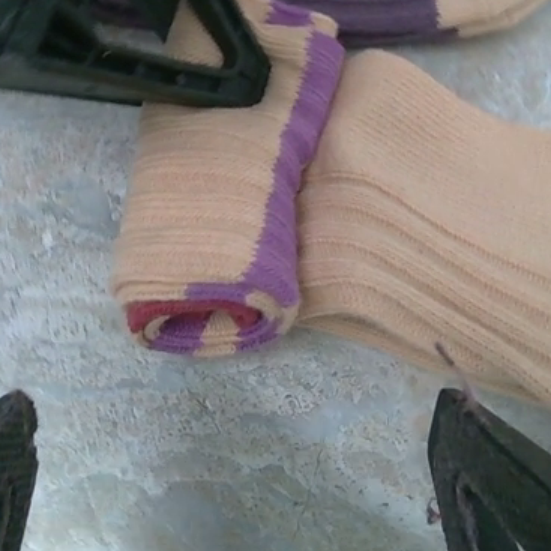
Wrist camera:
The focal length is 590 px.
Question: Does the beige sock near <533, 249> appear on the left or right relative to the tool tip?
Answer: Right

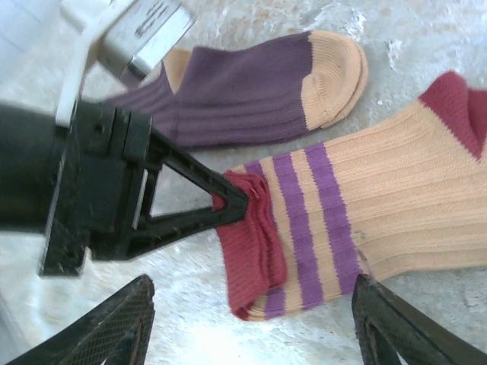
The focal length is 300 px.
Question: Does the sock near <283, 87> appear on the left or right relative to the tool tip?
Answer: Right

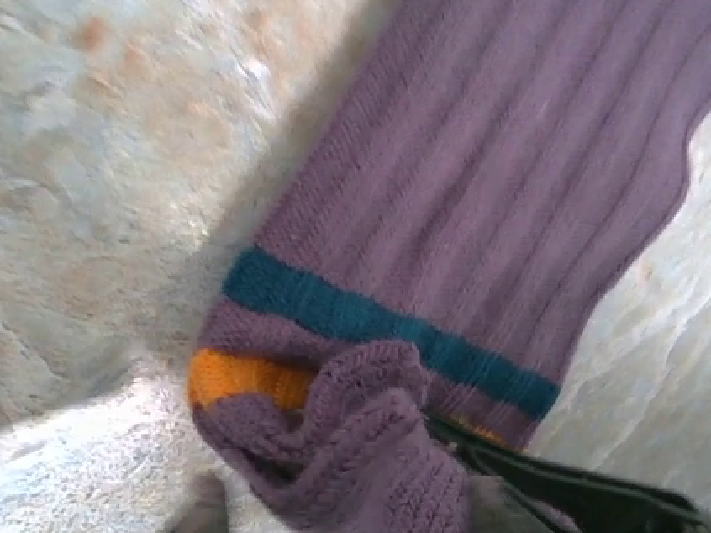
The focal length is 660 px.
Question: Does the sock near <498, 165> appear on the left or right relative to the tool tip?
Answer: Right

